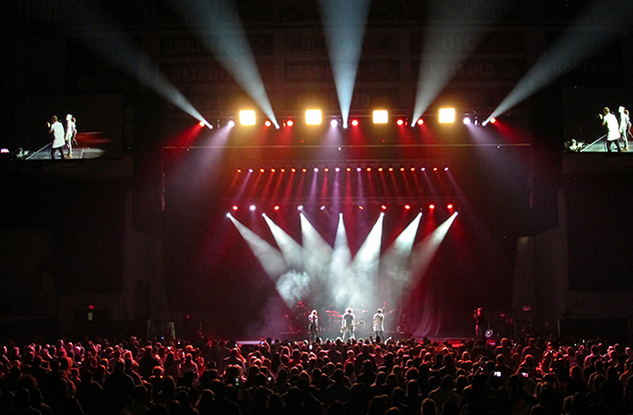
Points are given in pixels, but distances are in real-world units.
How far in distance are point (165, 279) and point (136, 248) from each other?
143 inches

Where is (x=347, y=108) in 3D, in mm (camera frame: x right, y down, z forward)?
(927, -2993, 21174)

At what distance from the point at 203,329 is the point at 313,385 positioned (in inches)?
870

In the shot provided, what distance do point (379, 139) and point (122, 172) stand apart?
911 centimetres

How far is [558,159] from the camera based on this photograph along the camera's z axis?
1961cm

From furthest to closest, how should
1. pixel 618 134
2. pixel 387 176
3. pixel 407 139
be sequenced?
pixel 387 176 → pixel 407 139 → pixel 618 134

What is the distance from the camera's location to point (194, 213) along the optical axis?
27.0 metres

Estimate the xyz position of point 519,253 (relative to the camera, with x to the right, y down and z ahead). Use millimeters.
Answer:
(8515, 1917, 29129)

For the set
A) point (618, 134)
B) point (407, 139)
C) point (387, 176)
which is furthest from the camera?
point (387, 176)

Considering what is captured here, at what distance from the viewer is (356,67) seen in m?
21.6

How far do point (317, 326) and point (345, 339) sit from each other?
4.13 ft

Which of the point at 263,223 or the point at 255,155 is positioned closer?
the point at 255,155

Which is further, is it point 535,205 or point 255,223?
point 255,223

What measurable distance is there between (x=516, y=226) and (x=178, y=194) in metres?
11.9

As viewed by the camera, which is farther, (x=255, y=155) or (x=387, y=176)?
(x=387, y=176)

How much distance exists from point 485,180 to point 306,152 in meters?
5.99

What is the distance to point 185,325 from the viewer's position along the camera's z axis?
29.3 m

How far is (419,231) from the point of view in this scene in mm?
31138

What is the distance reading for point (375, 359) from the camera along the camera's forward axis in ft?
44.4

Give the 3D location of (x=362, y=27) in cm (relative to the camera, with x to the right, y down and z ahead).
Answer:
(140, -551, 2132)

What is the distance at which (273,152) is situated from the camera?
22.9 meters

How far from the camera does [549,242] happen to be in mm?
25140

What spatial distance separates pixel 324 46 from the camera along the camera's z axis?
860 inches
